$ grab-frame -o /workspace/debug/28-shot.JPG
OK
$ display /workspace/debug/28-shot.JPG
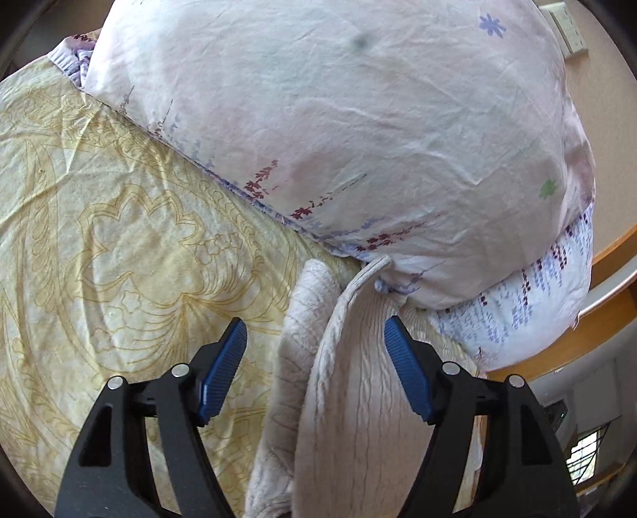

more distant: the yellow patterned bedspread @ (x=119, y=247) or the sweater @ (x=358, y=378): The sweater.
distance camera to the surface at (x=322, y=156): 12 cm.
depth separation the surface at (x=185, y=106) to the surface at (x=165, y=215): 2 cm.
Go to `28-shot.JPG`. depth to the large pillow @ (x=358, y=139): 12 cm.
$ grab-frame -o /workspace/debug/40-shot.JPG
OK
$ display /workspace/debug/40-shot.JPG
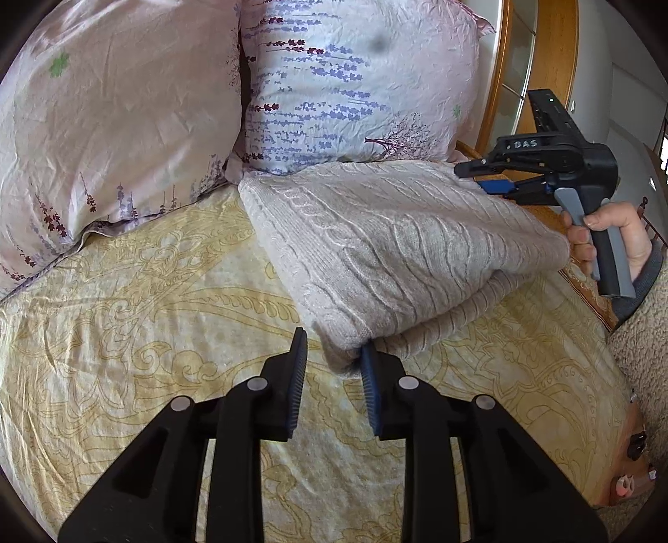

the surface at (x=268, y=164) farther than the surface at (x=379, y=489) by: 21 cm.
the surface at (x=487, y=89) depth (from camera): 47 cm.
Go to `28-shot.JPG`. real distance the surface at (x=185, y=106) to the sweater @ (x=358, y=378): 21 cm.
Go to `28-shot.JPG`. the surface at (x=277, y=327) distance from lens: 16 cm.
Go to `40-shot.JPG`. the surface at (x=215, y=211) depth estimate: 24 cm.
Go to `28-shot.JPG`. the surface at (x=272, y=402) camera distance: 12 cm.
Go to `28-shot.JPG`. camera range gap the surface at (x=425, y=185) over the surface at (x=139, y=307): 4 cm.
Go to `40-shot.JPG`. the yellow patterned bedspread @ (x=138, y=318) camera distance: 14 cm.
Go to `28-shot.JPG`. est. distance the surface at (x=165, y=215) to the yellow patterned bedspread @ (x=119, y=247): 4 cm.
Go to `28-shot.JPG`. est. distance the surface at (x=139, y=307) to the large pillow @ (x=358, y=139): 14 cm.
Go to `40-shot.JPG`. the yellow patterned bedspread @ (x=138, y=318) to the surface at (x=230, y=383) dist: 9 cm.
